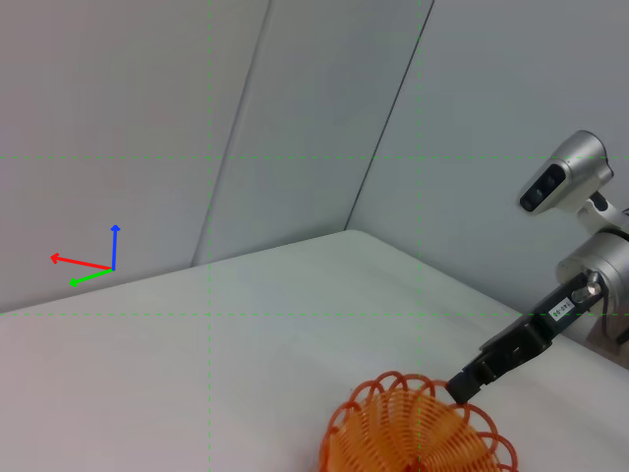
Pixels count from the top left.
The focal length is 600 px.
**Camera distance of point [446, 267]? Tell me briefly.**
Estimated at 90.4 centimeters.

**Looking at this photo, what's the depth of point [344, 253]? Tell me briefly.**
Somewhere near 80.5 centimeters.

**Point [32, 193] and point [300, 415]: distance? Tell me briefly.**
Best guess: 25.3 centimeters.

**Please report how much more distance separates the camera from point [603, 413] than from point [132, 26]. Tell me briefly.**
by 17.1 centimeters

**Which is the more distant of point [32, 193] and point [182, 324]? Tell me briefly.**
Probably point [182, 324].

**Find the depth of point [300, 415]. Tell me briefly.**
Maybe 44.8 centimeters.

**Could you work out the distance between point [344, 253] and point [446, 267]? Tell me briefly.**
19.0 centimeters or so.

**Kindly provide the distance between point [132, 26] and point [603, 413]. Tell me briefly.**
Around 57.1 centimeters.

